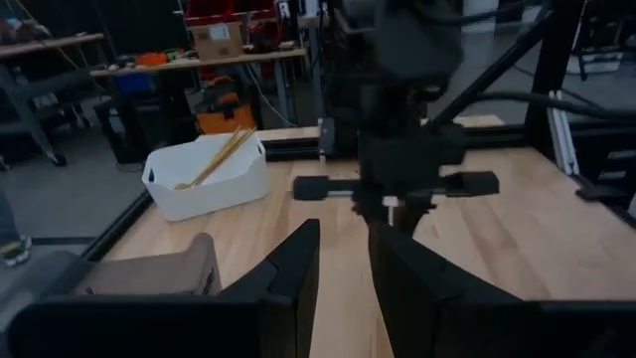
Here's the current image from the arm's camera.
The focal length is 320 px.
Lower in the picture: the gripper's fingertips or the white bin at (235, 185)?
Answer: the gripper's fingertips
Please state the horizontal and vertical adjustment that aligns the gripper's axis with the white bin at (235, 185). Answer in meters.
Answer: left 0.150; down 0.129
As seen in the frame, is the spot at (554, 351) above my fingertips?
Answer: no
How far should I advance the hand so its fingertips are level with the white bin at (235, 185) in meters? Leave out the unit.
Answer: 0.393
